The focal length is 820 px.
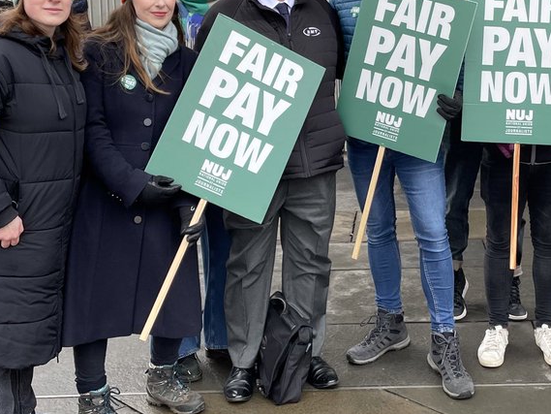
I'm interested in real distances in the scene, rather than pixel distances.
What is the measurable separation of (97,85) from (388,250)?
1.57 m

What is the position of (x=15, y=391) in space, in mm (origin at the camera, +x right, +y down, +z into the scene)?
(-948, 672, 3266)

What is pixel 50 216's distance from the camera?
3021 millimetres

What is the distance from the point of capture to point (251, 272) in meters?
3.68

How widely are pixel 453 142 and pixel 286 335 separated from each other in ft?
4.67

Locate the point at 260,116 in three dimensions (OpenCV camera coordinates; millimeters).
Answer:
(-60, -367, 3331)

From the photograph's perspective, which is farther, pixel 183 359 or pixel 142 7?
pixel 183 359

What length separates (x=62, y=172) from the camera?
303cm

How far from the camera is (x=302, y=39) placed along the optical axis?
11.5ft

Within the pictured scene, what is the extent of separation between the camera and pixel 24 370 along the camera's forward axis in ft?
10.8

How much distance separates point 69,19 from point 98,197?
2.22 feet

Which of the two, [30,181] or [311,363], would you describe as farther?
[311,363]

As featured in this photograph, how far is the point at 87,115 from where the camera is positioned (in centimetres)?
319

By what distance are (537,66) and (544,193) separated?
630 millimetres

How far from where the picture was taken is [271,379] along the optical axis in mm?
3647

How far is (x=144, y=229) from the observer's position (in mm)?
3324

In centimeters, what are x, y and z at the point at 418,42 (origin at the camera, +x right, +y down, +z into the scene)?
(62, -72, 348)

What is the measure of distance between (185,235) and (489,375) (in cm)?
156

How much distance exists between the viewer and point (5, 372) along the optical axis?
123 inches

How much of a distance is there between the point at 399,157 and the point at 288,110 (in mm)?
681
